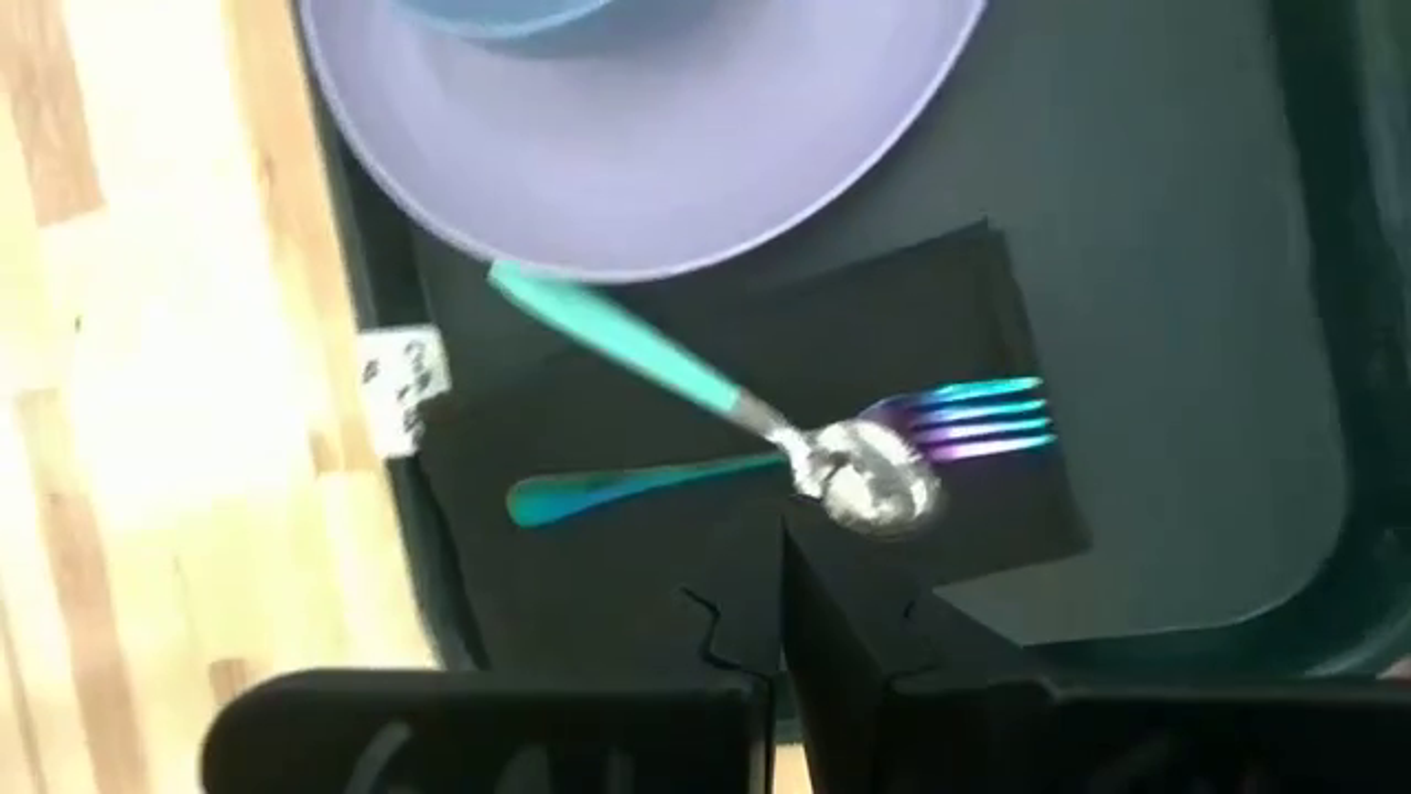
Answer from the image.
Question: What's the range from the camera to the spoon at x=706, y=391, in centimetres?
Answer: That's 26.3 centimetres.

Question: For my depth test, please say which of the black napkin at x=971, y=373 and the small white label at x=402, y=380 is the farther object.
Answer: Looks like the small white label.

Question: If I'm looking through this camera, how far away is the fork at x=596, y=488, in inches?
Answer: Close to 11.0 inches.

